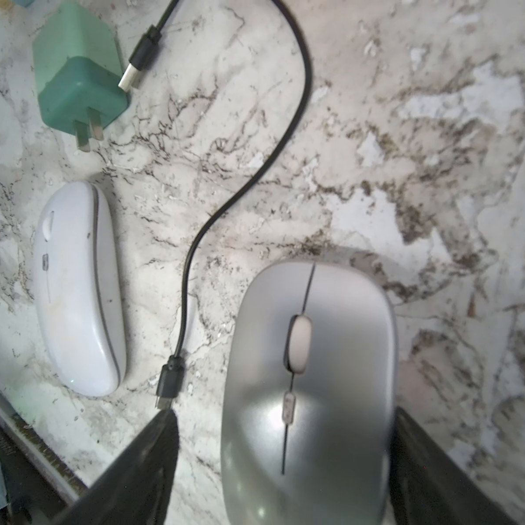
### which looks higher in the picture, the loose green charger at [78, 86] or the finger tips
the loose green charger at [78, 86]

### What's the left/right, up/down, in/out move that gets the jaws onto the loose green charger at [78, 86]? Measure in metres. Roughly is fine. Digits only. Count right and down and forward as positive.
(-0.09, -0.09, 0.10)

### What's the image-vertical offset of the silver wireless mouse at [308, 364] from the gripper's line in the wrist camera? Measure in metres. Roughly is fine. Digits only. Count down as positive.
-0.02

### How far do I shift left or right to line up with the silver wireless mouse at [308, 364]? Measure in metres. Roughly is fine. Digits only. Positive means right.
0.01

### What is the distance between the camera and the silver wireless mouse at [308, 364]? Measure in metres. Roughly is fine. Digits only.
0.09

